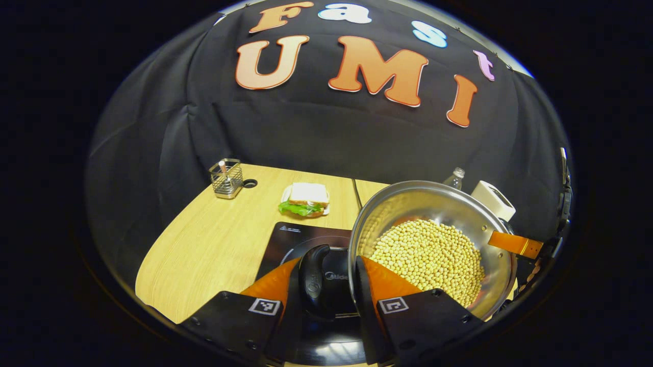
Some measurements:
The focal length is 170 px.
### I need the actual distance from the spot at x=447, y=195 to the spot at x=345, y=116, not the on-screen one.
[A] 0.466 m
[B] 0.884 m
A

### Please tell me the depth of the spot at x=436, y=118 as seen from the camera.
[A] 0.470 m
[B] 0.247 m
A

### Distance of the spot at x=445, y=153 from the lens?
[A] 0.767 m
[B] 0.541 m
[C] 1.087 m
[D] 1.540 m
B

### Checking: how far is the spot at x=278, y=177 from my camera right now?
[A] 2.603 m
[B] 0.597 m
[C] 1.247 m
B

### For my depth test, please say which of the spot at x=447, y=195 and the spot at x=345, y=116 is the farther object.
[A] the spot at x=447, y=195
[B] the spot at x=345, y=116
B

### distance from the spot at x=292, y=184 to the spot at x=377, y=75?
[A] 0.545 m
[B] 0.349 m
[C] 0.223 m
A

